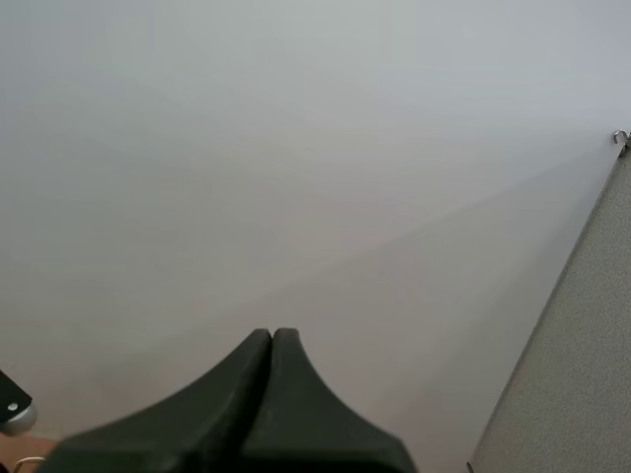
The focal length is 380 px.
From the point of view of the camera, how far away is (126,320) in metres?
0.535

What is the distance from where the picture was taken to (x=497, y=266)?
0.521m

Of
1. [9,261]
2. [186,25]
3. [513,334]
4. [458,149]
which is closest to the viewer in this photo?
[186,25]

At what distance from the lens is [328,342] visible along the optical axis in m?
0.562

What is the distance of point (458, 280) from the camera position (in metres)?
0.528

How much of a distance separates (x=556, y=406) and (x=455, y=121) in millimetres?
407

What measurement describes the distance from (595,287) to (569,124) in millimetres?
208

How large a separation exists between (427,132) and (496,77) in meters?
0.094

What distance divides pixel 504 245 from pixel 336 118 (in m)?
0.281

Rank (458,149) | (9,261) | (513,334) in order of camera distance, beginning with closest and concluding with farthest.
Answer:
(458,149) < (9,261) < (513,334)

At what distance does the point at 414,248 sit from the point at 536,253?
17.0 cm

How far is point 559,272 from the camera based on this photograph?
529 millimetres

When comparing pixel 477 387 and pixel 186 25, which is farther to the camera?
pixel 477 387

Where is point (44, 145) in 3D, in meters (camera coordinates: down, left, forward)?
(-0.109, 0.312, 0.432)

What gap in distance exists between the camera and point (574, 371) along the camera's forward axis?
0.495 metres

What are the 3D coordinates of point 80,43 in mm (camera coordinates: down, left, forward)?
(-204, 246, 392)

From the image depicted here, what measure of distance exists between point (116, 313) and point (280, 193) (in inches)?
11.46

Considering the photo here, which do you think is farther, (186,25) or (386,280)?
(386,280)

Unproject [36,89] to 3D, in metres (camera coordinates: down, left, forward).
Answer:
(-0.163, 0.303, 0.408)

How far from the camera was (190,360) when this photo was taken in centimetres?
56.7

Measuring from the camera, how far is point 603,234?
18.83 inches

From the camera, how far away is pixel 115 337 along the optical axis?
546mm

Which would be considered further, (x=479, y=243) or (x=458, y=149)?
(x=479, y=243)
